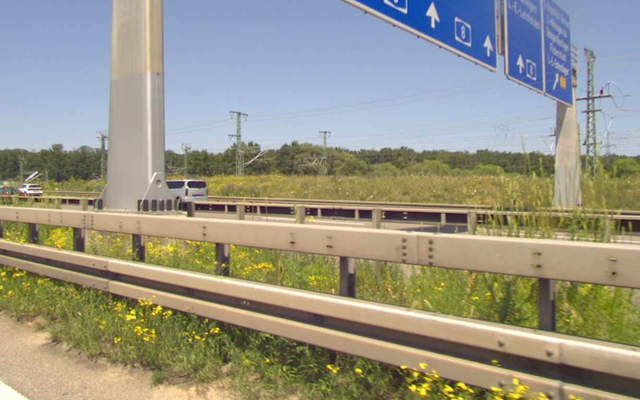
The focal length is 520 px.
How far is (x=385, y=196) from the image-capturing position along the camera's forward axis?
121 feet

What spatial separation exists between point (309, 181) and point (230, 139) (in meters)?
30.0

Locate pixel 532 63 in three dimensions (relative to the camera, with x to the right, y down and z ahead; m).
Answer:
(8.18, -5.15, 20.08)

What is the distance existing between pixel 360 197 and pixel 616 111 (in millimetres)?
21813

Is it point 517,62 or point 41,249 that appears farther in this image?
point 517,62

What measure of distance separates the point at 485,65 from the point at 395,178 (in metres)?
23.9

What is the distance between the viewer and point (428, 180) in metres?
37.1

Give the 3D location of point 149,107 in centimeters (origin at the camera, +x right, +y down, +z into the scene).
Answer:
(-249, -131, 744)

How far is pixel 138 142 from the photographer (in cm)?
752

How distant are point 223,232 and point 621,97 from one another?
1670 inches

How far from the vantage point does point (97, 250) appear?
10.4m

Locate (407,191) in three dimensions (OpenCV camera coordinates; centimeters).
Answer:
(606, -61, 3639)

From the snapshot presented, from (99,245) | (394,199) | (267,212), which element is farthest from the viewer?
(394,199)

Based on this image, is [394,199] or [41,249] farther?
[394,199]

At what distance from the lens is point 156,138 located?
7.55 metres

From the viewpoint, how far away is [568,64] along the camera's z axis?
24.1 m

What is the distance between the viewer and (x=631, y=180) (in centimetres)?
2959

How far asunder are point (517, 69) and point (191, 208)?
22786mm

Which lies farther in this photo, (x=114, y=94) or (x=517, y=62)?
(x=517, y=62)

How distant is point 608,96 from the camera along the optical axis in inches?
1643

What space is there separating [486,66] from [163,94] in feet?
39.1

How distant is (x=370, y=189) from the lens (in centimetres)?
3850

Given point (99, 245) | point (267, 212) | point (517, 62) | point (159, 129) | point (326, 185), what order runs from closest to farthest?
1. point (159, 129)
2. point (267, 212)
3. point (99, 245)
4. point (517, 62)
5. point (326, 185)
